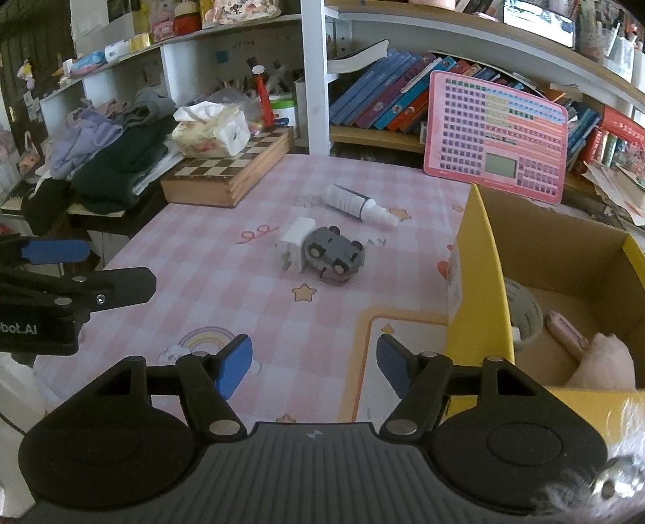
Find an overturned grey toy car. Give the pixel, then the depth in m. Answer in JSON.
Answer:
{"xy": [333, 254], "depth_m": 0.302}

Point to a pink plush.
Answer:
(601, 363)

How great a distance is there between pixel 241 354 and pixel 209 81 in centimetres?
93.4

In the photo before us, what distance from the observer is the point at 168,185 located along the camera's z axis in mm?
458

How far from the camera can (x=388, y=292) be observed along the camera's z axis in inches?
12.46

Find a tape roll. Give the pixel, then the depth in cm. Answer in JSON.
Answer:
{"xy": [524, 315], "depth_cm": 24.2}

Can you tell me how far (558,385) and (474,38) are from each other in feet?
2.426

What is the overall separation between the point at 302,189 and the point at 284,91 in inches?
14.33

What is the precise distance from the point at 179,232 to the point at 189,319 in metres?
0.170

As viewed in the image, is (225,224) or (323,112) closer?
(225,224)

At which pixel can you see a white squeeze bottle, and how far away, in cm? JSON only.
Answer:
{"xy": [359, 204], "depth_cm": 39.6}

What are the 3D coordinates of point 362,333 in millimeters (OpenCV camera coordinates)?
(48, 62, 280)

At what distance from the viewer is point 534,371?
22.9 cm

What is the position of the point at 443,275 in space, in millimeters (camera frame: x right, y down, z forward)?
(154, 7, 332)

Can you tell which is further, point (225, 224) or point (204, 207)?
point (204, 207)

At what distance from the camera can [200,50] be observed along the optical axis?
667 mm

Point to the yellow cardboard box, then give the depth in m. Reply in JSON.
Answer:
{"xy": [480, 290], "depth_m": 0.196}

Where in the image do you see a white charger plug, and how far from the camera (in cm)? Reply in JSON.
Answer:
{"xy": [293, 244], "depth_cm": 31.6}

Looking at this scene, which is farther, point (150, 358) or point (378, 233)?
point (378, 233)

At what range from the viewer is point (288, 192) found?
479mm

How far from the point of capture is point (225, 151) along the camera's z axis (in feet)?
1.543

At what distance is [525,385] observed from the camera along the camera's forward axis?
65 mm

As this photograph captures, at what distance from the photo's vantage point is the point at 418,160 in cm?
58.5
